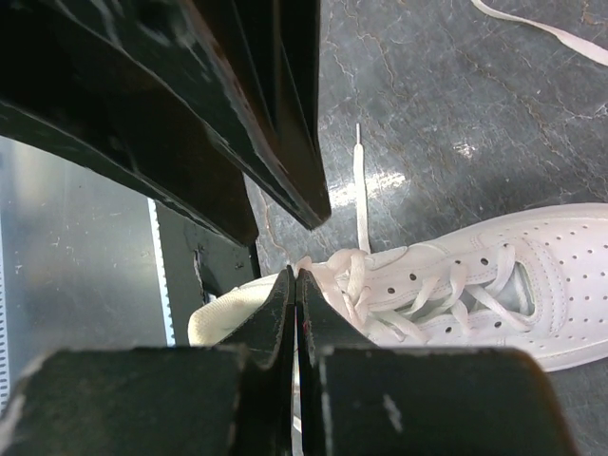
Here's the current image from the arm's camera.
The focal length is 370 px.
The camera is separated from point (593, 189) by 236 mm.
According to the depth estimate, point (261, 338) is 83 mm from the camera.
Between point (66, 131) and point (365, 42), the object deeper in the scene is point (365, 42).
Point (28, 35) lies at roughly 85 mm from the camera.
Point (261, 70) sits 92 mm from the camera.
